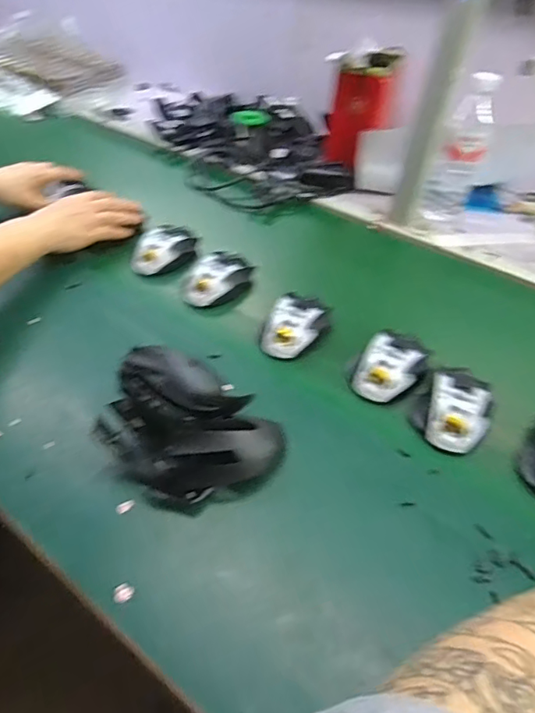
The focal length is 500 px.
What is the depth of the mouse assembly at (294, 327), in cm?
63.2
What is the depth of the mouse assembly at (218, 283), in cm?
70.2
